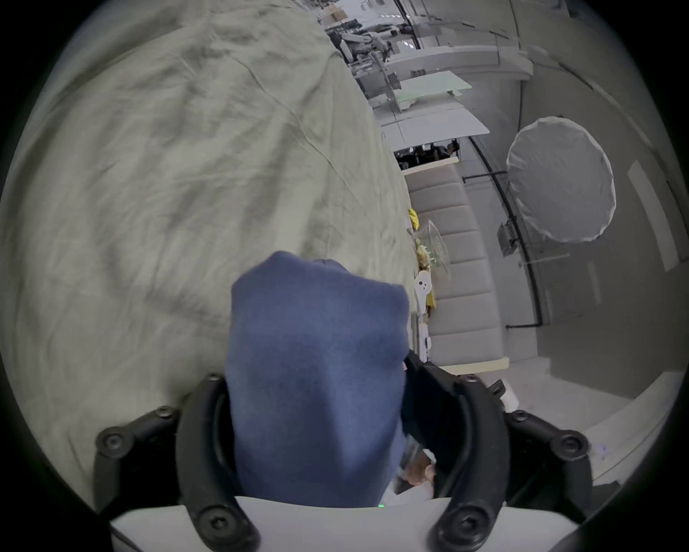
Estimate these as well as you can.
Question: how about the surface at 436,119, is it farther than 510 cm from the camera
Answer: No

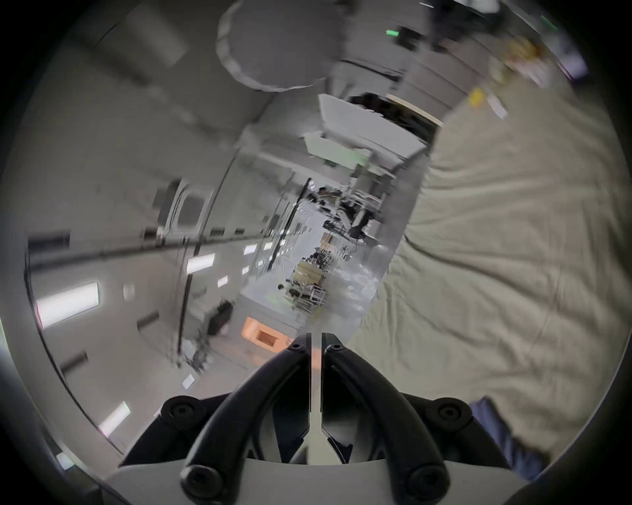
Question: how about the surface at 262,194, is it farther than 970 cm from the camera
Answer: No

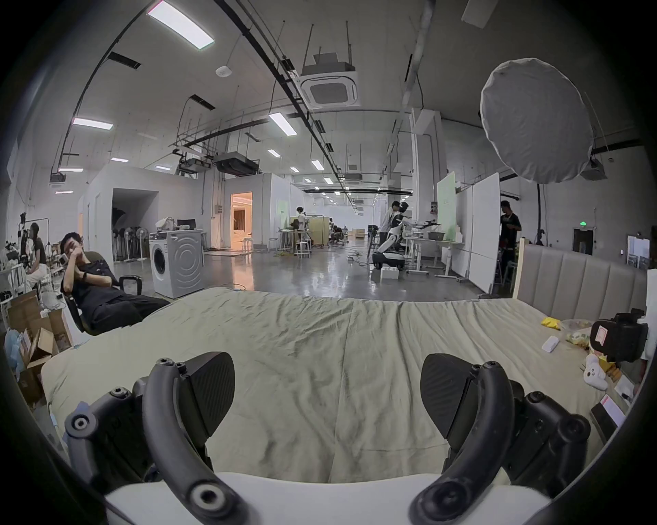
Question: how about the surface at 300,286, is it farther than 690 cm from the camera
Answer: No

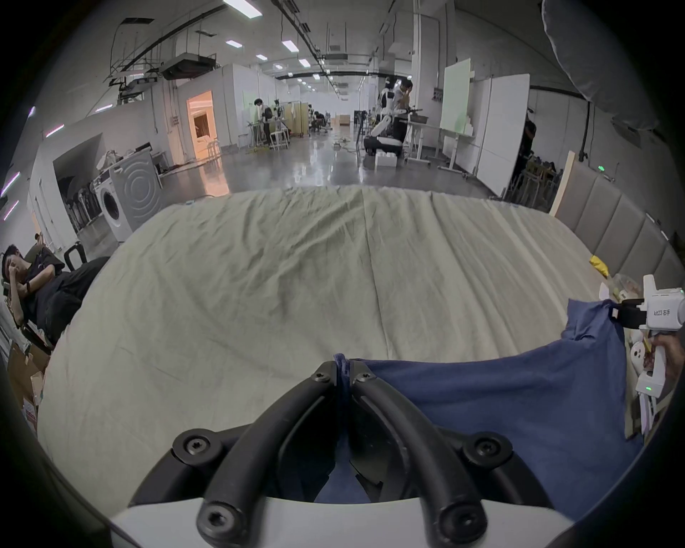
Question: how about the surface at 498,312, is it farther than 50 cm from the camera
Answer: No

